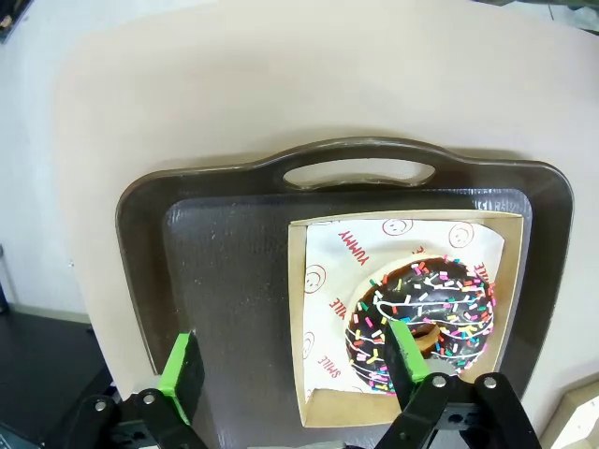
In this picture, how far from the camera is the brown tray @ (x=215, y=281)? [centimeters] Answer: 21.5
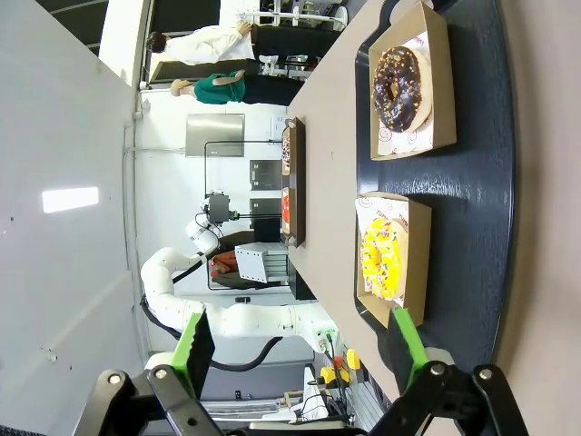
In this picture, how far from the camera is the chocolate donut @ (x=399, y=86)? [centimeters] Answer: 29.3
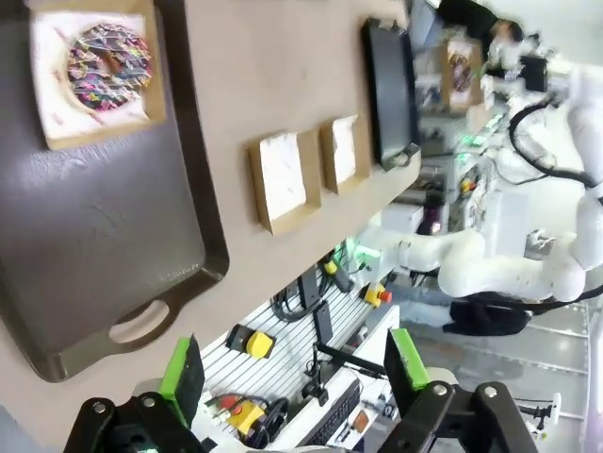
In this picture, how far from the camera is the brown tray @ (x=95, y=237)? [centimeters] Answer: 31.9
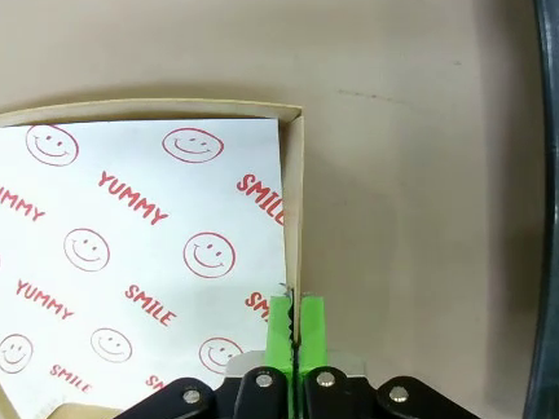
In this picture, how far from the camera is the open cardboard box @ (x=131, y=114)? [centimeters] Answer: 14.4
